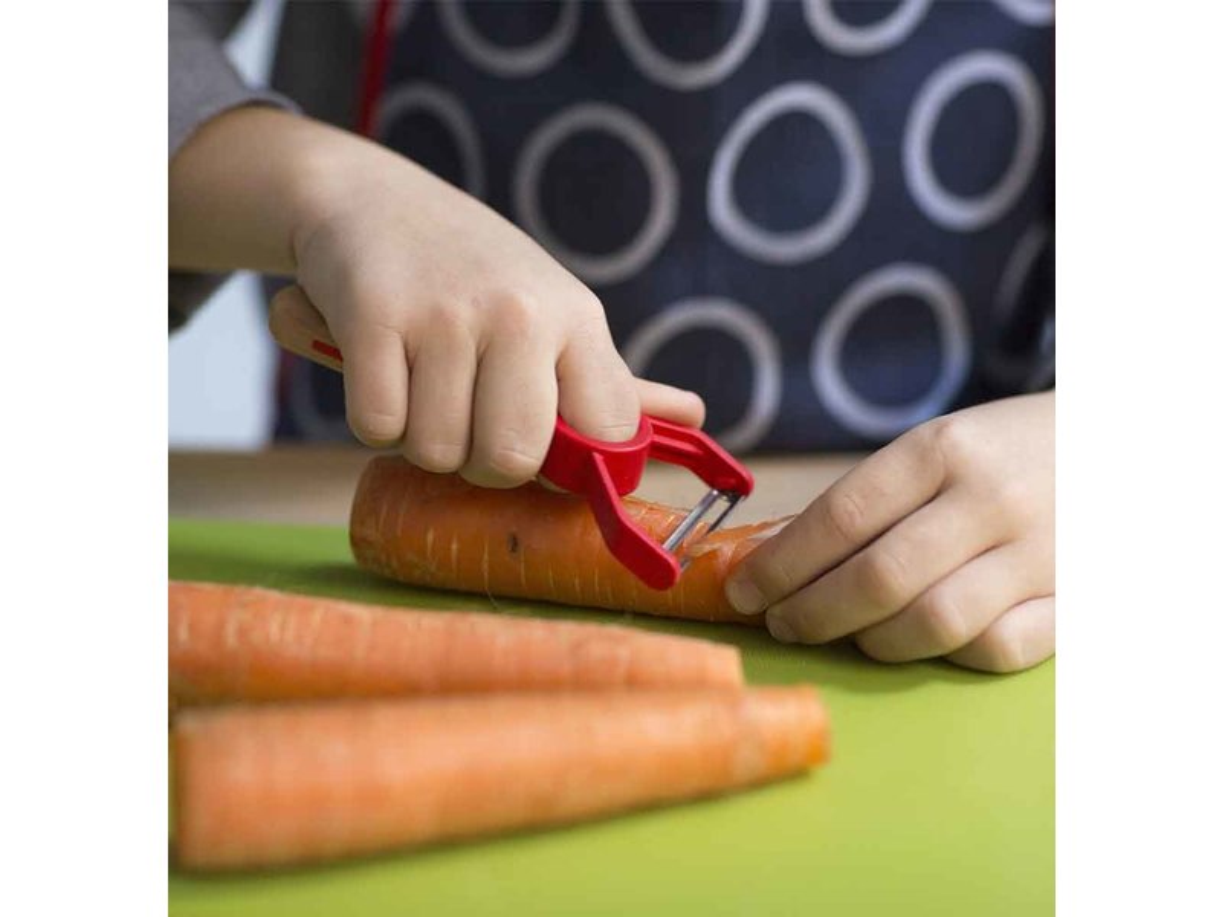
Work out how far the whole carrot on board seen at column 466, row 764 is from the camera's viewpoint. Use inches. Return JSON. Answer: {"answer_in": 17.8}
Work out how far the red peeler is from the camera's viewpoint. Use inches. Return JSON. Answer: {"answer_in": 20.4}
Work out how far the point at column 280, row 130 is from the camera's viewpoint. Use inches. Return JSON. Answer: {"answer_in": 23.3}
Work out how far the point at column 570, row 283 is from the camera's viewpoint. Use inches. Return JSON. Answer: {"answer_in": 20.1}
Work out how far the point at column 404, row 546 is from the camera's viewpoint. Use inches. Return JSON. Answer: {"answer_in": 22.8}
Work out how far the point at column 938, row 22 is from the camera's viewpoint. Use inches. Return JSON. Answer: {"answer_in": 22.0}
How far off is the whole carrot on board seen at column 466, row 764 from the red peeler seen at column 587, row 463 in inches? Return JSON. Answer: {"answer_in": 3.9}
